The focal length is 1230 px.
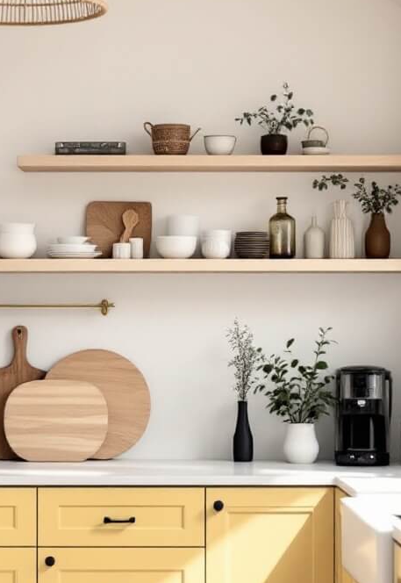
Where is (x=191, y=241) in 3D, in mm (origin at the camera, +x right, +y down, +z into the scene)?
(-31, -169, 4238)

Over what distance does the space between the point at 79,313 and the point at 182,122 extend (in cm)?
78

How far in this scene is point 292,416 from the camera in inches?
169

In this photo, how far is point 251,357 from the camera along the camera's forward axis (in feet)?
14.4

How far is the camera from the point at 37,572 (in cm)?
374

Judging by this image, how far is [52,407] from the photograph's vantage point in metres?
4.28

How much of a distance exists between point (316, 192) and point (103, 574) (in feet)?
5.19

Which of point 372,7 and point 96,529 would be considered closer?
point 96,529

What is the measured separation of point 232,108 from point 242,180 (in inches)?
10.3

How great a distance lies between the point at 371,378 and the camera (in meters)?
4.14

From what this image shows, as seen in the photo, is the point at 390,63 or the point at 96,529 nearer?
the point at 96,529

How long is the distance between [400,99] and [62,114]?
3.96 feet

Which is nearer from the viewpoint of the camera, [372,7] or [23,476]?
[23,476]

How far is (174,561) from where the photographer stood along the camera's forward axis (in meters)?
3.78

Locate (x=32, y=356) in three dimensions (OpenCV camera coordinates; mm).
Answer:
(-599, 231, 4388)

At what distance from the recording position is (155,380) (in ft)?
14.4

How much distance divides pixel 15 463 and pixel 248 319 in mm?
977

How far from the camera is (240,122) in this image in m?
4.46

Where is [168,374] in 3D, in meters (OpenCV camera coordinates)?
(-0.12, 0.30, 4.40)

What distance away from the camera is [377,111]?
14.8ft

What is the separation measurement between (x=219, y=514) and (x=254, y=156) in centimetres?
123
